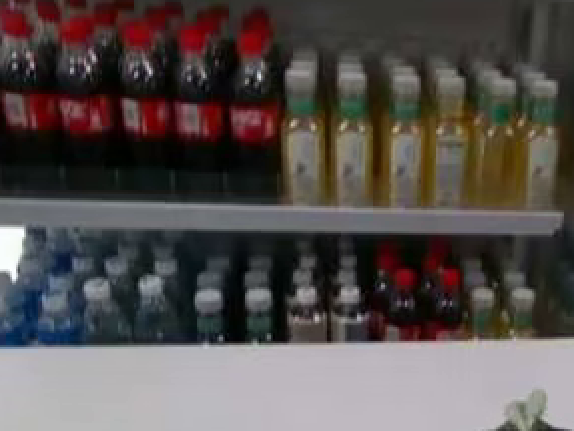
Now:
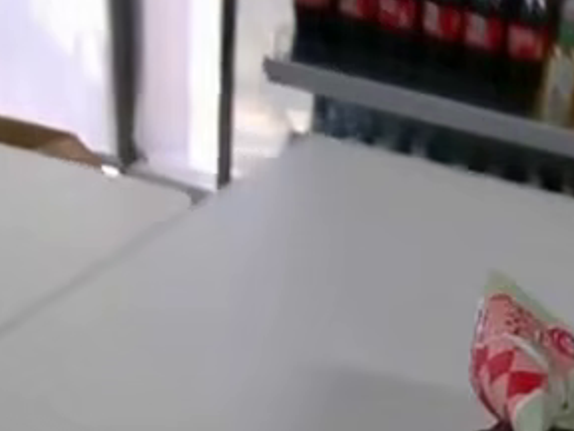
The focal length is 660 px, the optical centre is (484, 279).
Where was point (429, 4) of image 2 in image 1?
[125, 100]
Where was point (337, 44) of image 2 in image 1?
[17, 164]
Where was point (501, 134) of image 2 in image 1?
[251, 226]
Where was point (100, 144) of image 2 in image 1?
out of view
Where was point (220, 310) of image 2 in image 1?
out of view
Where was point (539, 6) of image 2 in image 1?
[257, 80]
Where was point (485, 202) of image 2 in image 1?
[202, 393]
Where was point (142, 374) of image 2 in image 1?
out of view
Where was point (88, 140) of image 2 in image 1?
out of view
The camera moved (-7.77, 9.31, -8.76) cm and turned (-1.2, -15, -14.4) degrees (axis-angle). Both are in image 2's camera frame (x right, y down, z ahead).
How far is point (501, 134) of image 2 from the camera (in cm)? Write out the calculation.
In image 1: (251, 226)
Lens distortion: small
With the camera's turn undone = (251, 226) rotated by (1.2, 15, 14.4) degrees = (451, 183)
Shift in x = 451 - 501 = -50 px
Pixels from centre = 451 - 484 = -33 px
Depth = (focal length * move right - pixels from centre * move ahead) / shift = (660 * (-7.77) - (-33) * (-8.76)) / (-50) = (-5128.2 - 289.08) / (-50) = -5417.28 / (-50) = 108.3 cm
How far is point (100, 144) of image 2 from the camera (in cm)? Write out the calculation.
In image 1: out of view, so can't triangulate
Depth ≈ 188.0 cm
